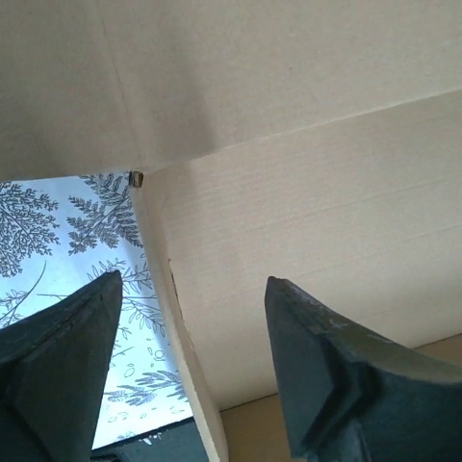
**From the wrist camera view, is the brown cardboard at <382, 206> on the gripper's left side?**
no

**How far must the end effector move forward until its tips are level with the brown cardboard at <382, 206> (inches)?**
about 3.6 inches

